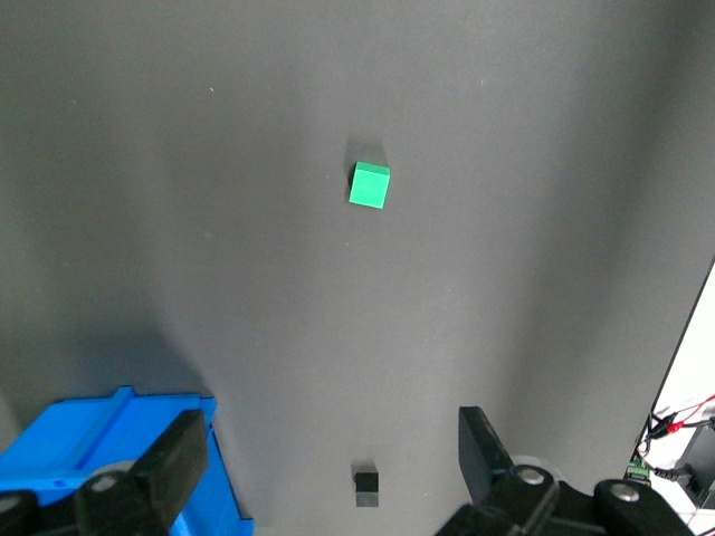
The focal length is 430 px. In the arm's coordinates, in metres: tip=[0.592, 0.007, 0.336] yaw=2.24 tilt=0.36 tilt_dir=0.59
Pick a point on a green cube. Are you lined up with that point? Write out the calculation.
Green cube: at (369, 185)
Spot straight below the gripper: (359, 203)
Gap right in the picture ≈ 0.011 m
Gap up in the picture ≈ 0.018 m
Picture right, in the arm's axes = (cos(yaw), sin(yaw)) = (cos(2.24), sin(2.24)) = (-0.620, 0.784)
Picture up, in the arm's axes = (-sin(yaw), cos(yaw)) = (-0.784, -0.620)
Move = gap right × picture right + gap up × picture up = 0.011 × (-0.620, 0.784) + 0.018 × (-0.784, -0.620) = (-0.021, -0.003) m
New position = tip + move = (0.592, 0.007) + (-0.021, -0.003) = (0.571, 0.004) m
Length of the move = √((-0.021)² + (-0.003)²) = 0.021 m
Lined up (within 0.02 m)? 0.021 ≥ 0.02, so no
